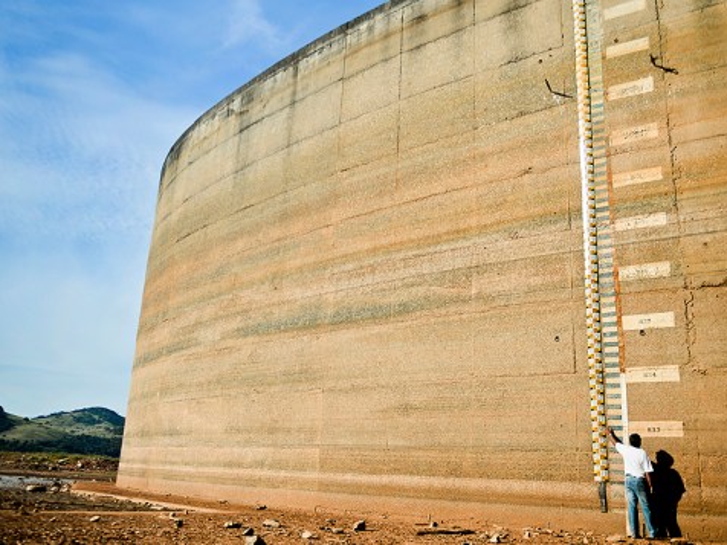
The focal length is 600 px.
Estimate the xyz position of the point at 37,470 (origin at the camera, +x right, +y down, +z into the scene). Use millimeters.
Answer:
(-14028, 8539, 25667)

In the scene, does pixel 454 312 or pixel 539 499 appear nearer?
pixel 539 499

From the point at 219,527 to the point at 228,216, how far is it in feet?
24.3

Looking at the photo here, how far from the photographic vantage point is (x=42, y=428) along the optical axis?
257 ft

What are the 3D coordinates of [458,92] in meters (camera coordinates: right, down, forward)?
(1.49, -2.82, 9.35)

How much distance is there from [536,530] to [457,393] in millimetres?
1943

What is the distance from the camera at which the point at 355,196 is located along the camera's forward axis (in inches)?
401

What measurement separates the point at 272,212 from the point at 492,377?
575cm

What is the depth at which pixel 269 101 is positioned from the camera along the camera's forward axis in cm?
1278

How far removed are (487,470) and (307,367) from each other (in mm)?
3536

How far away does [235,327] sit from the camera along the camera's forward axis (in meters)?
11.5

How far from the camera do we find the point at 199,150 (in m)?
15.0

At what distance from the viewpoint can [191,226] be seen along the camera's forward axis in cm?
1421

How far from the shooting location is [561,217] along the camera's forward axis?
7827mm

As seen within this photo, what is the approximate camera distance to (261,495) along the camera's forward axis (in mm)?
9847

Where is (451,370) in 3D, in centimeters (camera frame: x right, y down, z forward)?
(120, 134, 818)

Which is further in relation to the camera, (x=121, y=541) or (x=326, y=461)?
(x=326, y=461)

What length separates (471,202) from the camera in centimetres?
871

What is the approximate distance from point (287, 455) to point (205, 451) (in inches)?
99.7

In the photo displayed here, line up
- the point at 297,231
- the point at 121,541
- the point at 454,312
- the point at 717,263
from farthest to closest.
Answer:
1. the point at 297,231
2. the point at 454,312
3. the point at 717,263
4. the point at 121,541

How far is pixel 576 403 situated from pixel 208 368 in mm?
7394

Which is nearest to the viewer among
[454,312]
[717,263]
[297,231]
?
[717,263]
